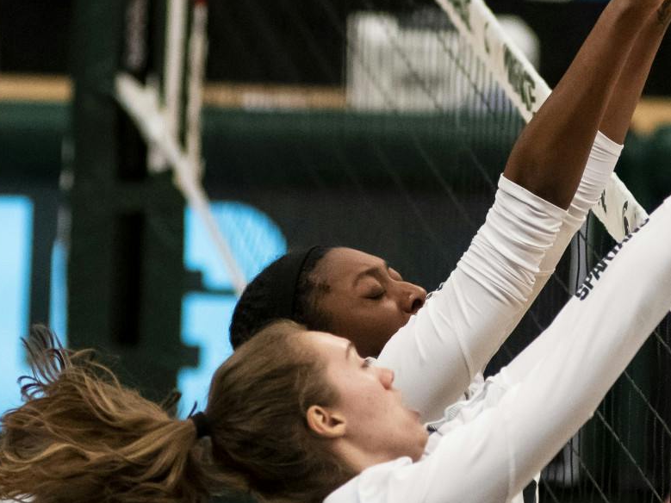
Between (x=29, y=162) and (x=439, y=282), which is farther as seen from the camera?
(x=29, y=162)

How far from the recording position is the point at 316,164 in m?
13.5

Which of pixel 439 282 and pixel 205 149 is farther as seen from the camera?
pixel 205 149

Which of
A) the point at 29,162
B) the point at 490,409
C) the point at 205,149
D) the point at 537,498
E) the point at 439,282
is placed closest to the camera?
the point at 490,409

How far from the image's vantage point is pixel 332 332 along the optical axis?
651cm

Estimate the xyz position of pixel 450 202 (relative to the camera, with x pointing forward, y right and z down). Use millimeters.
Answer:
(12560, 315, -134)

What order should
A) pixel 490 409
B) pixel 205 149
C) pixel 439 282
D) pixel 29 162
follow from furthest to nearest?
1. pixel 29 162
2. pixel 205 149
3. pixel 439 282
4. pixel 490 409

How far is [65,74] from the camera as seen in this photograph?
18.5 m

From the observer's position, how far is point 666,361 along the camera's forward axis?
10.3 m

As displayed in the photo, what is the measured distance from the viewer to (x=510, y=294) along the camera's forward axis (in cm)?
619

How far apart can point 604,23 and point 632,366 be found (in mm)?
5861

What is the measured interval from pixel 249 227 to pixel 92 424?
761 centimetres

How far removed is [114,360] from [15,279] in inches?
195

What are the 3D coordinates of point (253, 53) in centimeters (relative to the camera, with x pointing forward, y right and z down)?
(1536, -28, -66)

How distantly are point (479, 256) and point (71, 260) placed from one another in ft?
16.1

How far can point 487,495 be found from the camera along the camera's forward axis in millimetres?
5454

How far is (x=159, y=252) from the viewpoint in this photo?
11.0 metres

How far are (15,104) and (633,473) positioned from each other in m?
3.83

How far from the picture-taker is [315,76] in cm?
1604

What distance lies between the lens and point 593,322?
17.4 ft

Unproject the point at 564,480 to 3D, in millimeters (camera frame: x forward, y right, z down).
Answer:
(9047, 454, 453)

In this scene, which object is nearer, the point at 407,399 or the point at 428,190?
the point at 407,399

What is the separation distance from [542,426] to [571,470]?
504 centimetres
